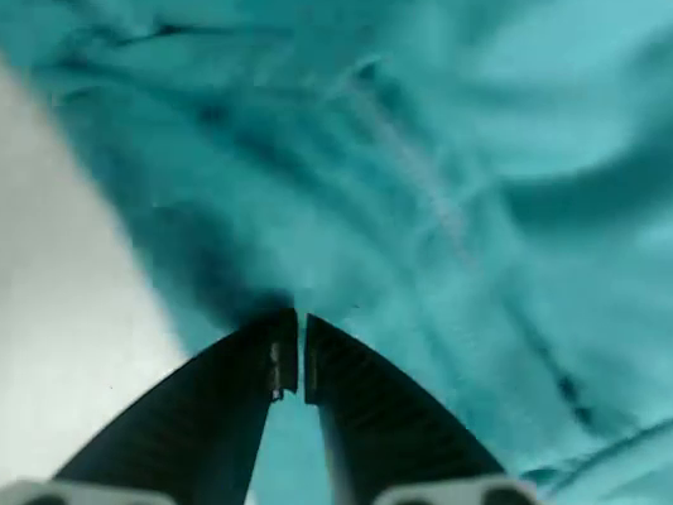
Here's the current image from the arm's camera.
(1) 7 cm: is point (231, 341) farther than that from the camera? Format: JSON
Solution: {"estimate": true}
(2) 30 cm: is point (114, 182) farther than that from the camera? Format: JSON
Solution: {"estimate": false}
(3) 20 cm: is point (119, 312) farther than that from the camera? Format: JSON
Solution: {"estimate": false}
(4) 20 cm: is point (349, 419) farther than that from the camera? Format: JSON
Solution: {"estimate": false}
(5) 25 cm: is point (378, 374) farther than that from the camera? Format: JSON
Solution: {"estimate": false}
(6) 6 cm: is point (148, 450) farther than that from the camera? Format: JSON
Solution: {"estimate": true}
